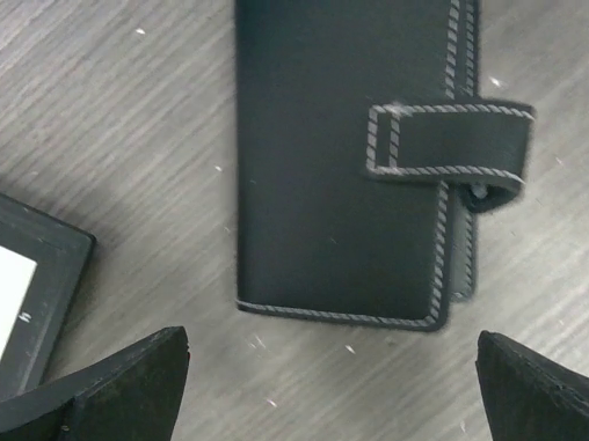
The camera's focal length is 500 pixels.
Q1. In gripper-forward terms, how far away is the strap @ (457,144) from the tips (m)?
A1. 0.024 m forward.

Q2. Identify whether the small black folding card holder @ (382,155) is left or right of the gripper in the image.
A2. From what I can see, right.

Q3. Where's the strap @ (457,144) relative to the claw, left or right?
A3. Should be right.

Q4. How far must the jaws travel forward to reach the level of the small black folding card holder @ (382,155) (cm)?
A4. 3.1 cm more.

